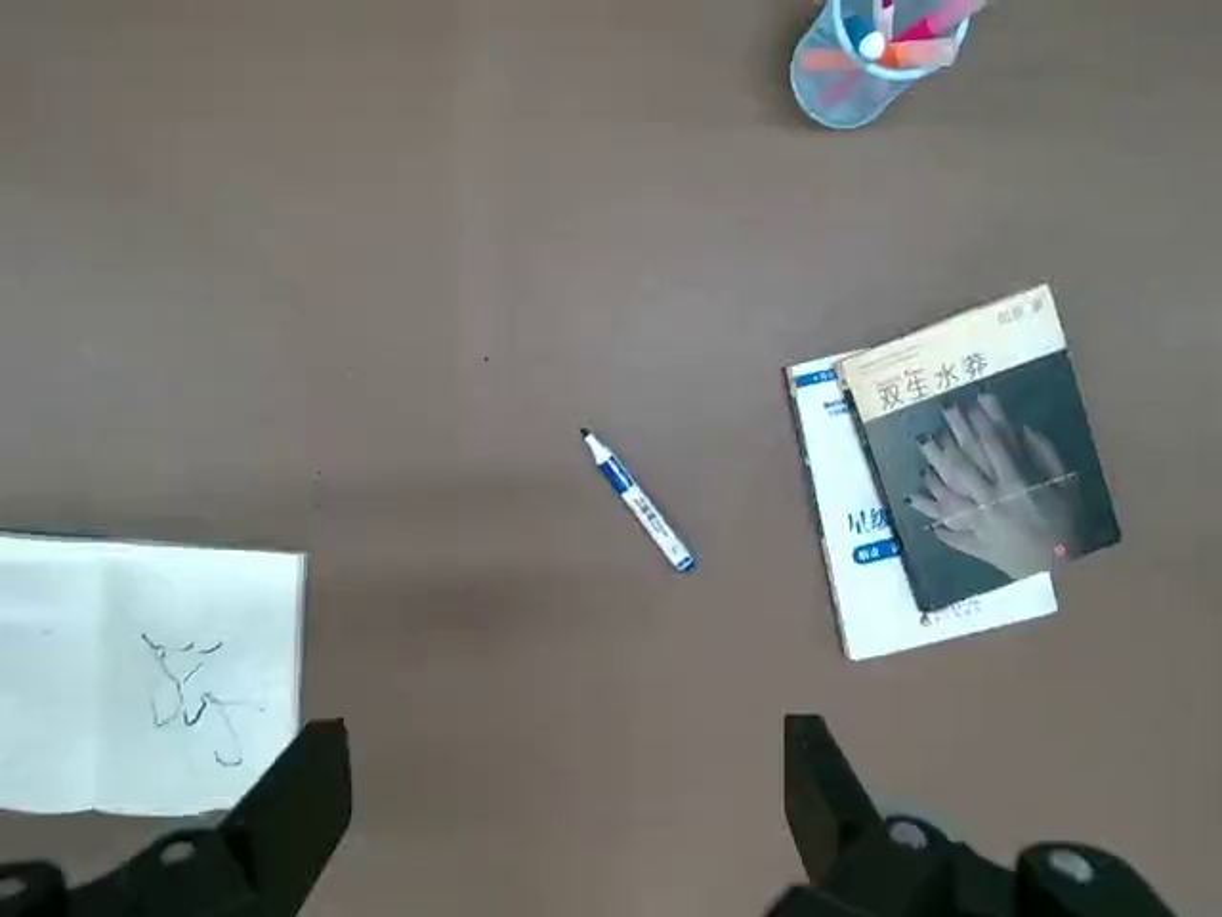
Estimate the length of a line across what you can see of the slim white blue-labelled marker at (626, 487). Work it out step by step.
Physical size ≈ 13.6 cm
Opposite edges: (582, 429), (690, 570)
Size in pixels = √((690 − 582)² + (570 − 429)²) = 178 px
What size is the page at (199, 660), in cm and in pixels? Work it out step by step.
Physical size ≈ 20.4 cm
Opposite edges: (193, 812), (205, 551)
Size in pixels = √((205 − 193)² + (812 − 551)²) = 261 px
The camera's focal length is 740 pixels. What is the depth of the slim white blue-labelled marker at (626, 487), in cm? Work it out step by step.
Depth = focal length × physical size ÷ size in pixels = 740 × 13.6 ÷ 178 = 56.5 cm
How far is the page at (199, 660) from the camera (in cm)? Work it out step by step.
Depth = focal length × physical size ÷ size in pixels = 740 × 20.4 ÷ 261 = 57.8 cm
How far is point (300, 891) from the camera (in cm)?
11.8
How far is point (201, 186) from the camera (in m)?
0.544
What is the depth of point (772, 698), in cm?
59.2
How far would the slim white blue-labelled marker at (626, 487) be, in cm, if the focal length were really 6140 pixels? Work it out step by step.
Depth = focal length × physical size ÷ size in pixels = 6140 × 13.6 ÷ 178 = 469.1 cm
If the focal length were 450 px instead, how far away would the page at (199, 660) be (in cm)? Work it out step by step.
Depth = focal length × physical size ÷ size in pixels = 450 × 20.4 ÷ 261 = 35.2 cm
